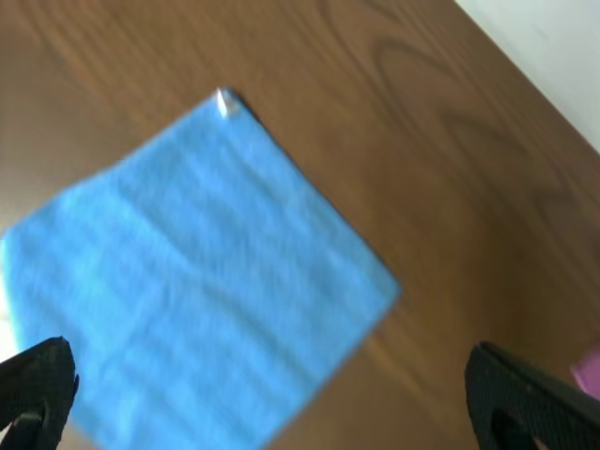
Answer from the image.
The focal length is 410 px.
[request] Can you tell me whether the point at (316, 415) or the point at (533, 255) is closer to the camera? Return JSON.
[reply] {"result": "point at (316, 415)"}
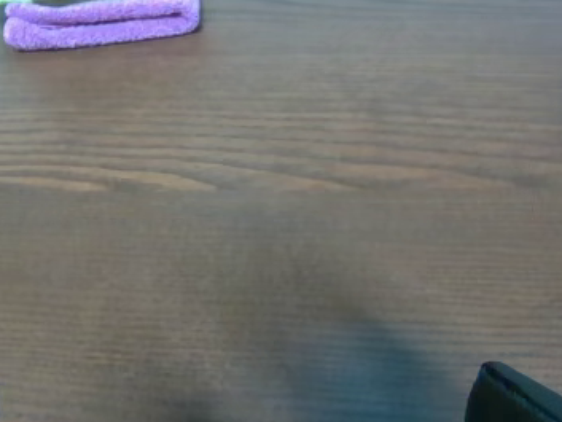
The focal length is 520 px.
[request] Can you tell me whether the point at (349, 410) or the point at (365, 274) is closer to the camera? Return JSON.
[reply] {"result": "point at (349, 410)"}
